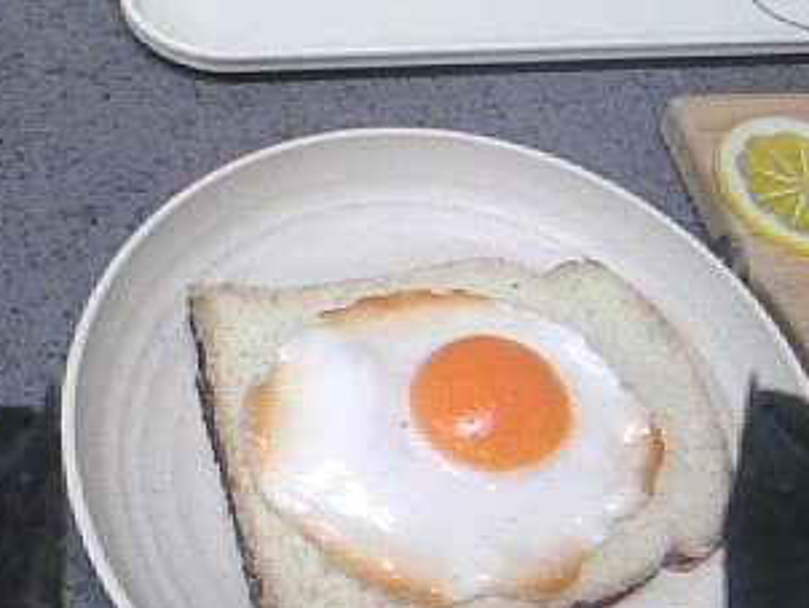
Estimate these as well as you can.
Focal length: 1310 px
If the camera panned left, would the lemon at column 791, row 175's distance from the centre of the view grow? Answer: Yes
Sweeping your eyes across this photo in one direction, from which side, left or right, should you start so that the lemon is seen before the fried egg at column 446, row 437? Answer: Right
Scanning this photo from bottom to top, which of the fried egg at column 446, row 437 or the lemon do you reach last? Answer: The lemon
